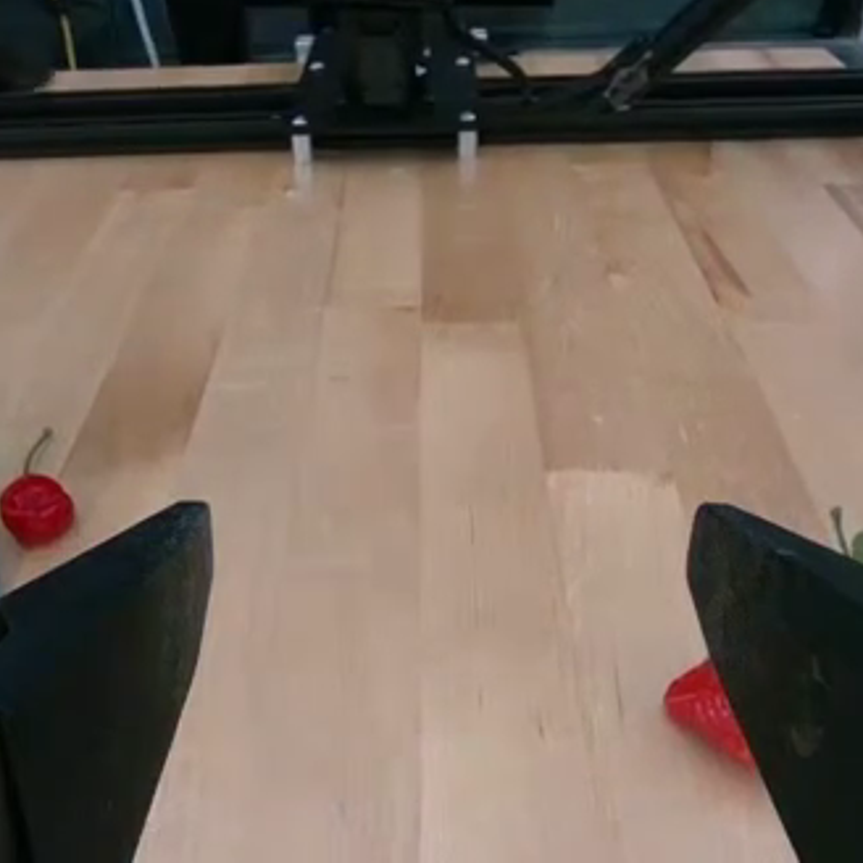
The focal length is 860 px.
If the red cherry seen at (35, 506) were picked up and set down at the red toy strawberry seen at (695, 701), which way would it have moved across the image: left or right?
right
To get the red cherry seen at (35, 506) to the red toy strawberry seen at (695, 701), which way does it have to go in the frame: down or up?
down
